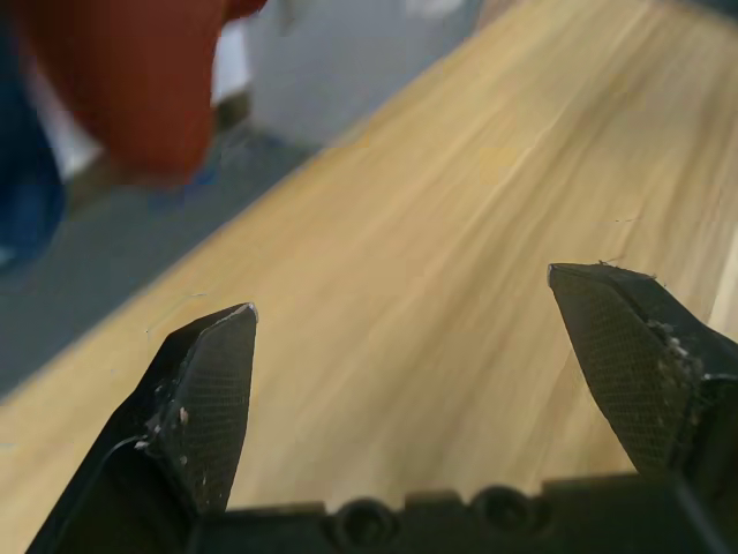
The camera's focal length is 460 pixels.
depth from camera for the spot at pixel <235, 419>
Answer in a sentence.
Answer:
From where the picture was taken, the spot at pixel <235, 419> is about 9.0 centimetres away.
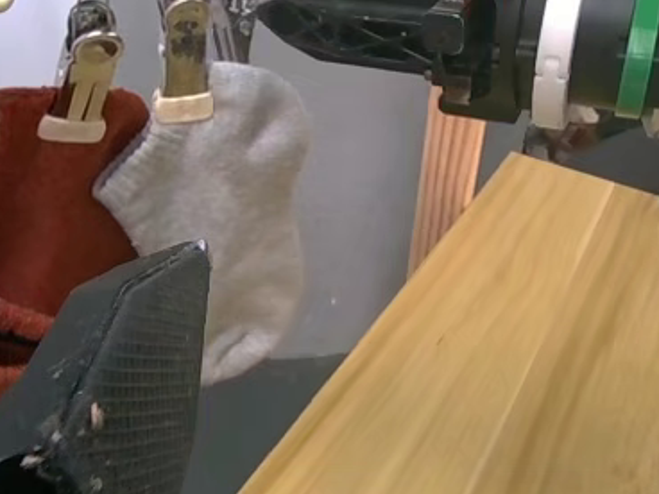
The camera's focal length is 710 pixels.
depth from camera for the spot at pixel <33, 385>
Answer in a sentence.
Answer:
From where the picture was taken, the spot at pixel <33, 385> is about 7.1 centimetres away.
